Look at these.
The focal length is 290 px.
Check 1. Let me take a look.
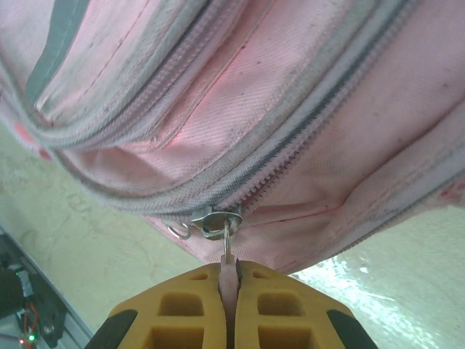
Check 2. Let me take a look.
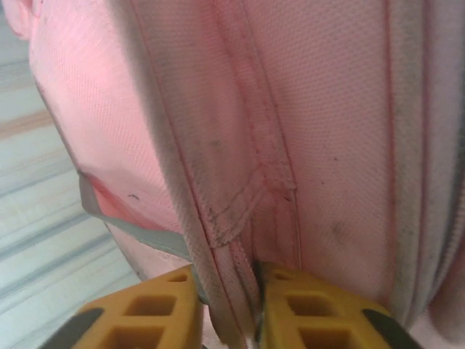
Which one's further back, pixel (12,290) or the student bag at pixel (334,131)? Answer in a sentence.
Pixel (12,290), it's more distant.

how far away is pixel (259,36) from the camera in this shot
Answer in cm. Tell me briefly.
Depth: 6.3 centimetres.

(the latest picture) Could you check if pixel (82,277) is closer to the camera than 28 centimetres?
nope

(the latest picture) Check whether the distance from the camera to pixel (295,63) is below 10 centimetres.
yep

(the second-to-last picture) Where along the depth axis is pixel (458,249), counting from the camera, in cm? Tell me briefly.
Depth: 13.7 centimetres.

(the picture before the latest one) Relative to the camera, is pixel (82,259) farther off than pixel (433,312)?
yep

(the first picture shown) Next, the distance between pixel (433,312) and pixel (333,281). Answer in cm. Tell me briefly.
Roughly 5.0 centimetres in a straight line.

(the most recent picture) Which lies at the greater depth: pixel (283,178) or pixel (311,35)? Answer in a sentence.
Pixel (283,178) is further.

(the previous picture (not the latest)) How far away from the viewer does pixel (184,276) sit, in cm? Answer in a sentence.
I'd say 8.0 centimetres.

